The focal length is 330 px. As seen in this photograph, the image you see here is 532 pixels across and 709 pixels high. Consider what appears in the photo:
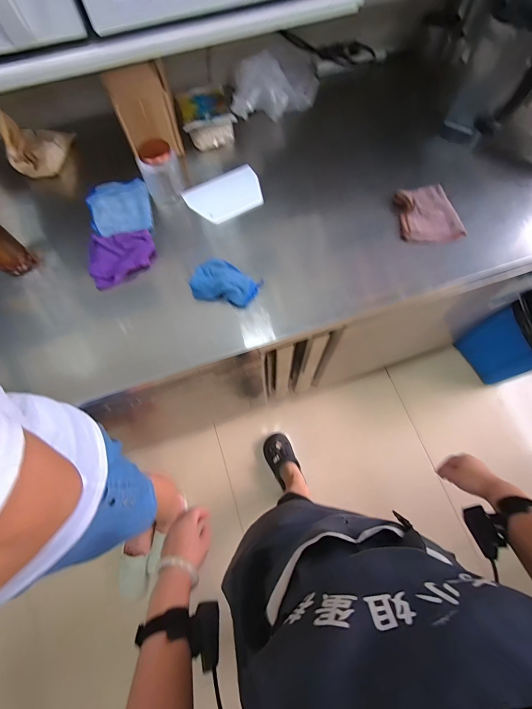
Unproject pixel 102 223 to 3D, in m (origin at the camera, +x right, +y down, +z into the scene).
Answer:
(-0.383, -0.306, 0.765)

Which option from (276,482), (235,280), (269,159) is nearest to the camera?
(235,280)

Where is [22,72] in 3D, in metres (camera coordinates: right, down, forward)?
(-0.424, -0.489, 0.567)

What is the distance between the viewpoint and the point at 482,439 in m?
1.563

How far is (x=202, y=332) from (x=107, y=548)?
90.3 centimetres

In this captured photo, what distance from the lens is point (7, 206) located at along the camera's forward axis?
94.1 cm

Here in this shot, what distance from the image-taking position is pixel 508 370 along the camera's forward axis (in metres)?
1.468

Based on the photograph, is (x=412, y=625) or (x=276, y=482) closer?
(x=412, y=625)

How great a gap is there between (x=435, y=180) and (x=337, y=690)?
1213 mm

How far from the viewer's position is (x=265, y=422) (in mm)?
1426

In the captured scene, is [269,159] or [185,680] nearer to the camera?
[185,680]

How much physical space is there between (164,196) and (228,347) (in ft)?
2.490

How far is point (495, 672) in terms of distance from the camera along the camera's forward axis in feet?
0.648

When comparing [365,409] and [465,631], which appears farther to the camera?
[365,409]

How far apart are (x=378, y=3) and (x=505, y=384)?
147.5 centimetres

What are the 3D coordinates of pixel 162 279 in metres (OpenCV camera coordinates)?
(-0.419, -0.302, 1.318)

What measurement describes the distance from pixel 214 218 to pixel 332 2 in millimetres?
467

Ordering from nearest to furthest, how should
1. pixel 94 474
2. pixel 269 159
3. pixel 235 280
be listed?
pixel 94 474, pixel 235 280, pixel 269 159

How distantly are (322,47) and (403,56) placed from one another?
0.812ft

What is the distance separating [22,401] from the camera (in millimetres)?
502

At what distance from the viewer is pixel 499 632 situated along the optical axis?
0.740 feet

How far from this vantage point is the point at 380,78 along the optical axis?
1029 mm

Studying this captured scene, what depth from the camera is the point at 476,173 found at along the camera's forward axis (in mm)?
946
